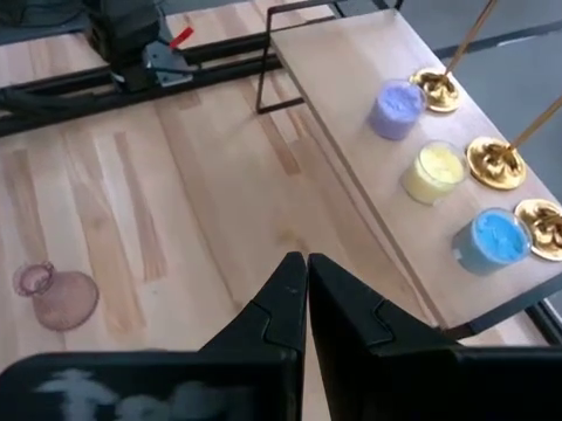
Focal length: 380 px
**Question:** If the photo were flipped upside down, which of the small blue candle at (492, 243) or the yellow candle at (434, 174) would end up nearer the bottom edge?
**Answer:** the yellow candle

**Question:** If the yellow candle at (434, 174) were dragged vertically to the bottom of the photo, would the bottom-right quarter contain it?
**Answer:** yes

**Question:** If you stood where the camera is, facing the same way, which way, left or right, would you turn your head to look straight at the yellow candle at (434, 174)?
**Answer:** right

**Question:** If a loop walks image rows from top to bottom, which of the yellow candle at (434, 174) or the small blue candle at (492, 243) does it hit last?
**Answer:** the small blue candle

**Question:** A person stands in front of the camera, facing it. Which of their hands, left or right, is nearer to the small blue candle at (492, 243)?
**Answer:** left

